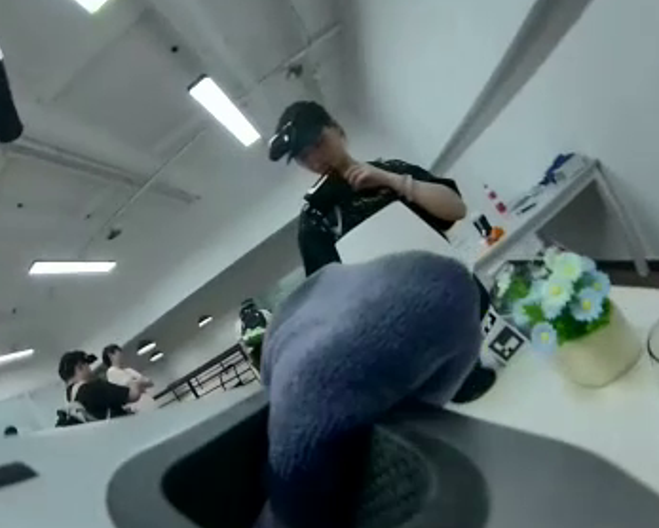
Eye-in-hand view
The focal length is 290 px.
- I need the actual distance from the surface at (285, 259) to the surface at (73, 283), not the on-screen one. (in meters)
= 3.57
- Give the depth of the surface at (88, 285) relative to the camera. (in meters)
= 3.81
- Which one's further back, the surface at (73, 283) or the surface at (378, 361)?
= surface at (73, 283)
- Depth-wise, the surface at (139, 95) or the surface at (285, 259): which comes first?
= surface at (139, 95)
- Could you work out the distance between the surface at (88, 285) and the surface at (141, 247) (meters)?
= 1.13
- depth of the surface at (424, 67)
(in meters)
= 2.00
